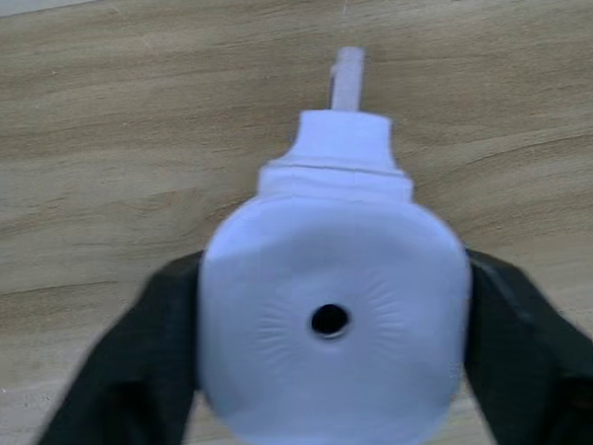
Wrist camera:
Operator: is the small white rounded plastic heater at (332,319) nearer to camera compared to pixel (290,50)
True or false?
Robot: true
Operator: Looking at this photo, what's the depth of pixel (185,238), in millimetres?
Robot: 112 millimetres
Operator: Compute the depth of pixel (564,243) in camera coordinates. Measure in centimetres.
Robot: 11.4 centimetres
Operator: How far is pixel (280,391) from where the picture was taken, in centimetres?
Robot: 8.0 centimetres
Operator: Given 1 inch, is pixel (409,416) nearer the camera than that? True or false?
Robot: false
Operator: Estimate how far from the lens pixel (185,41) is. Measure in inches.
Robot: 4.3 inches
